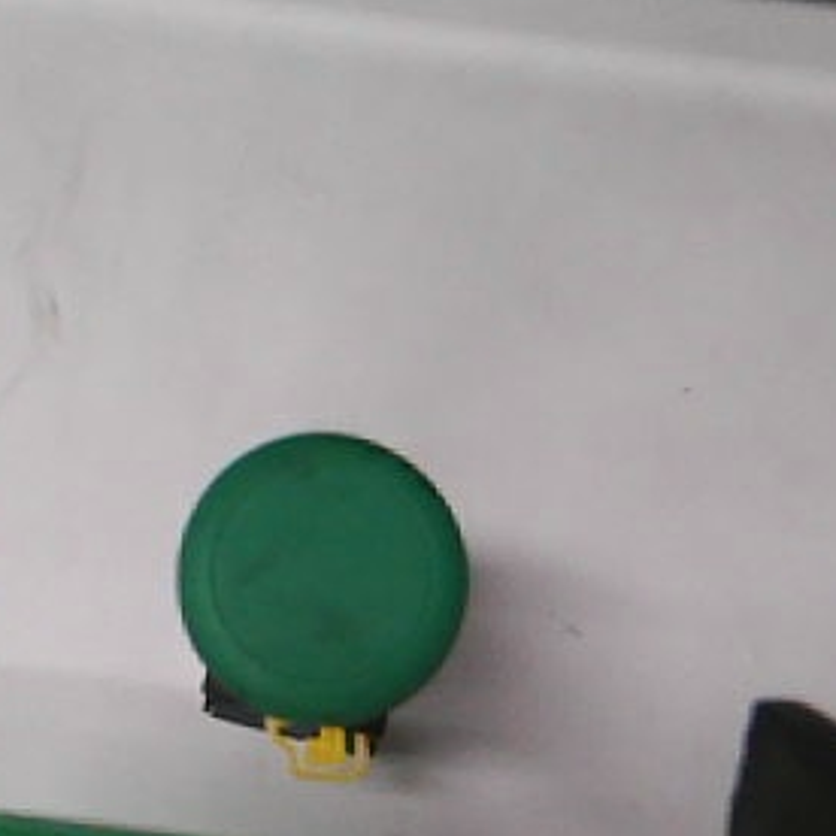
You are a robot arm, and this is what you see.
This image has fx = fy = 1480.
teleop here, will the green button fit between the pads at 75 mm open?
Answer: Yes.
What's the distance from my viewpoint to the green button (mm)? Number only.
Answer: 184
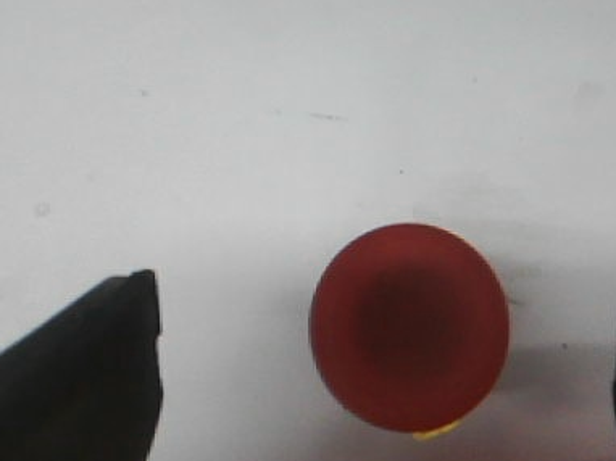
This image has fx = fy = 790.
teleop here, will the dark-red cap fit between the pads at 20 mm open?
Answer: No.
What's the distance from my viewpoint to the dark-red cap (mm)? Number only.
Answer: 144
